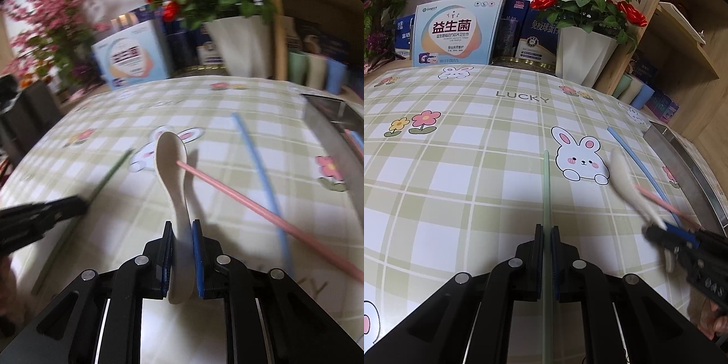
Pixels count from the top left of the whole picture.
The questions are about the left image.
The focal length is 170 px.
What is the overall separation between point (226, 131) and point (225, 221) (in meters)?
0.12

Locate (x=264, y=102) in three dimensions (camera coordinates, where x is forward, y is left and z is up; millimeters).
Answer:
(249, -140, 137)

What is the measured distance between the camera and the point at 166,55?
48.1 cm

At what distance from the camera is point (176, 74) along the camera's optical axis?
533 mm

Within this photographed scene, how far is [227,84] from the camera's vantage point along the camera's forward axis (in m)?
0.33

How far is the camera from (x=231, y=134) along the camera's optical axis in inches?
7.96

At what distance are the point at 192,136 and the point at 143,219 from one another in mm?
121

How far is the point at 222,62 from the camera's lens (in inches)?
21.49

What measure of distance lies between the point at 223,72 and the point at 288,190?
50.6cm

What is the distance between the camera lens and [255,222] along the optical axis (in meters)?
0.12

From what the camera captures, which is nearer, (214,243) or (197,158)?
(214,243)

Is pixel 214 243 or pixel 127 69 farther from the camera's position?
pixel 127 69

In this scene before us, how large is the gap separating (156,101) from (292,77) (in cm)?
34.9

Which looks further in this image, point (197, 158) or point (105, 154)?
point (105, 154)

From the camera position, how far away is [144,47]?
43.5 cm

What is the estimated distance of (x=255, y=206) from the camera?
0.13 meters

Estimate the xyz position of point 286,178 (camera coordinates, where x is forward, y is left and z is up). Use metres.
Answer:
(0.144, -0.100, 0.003)
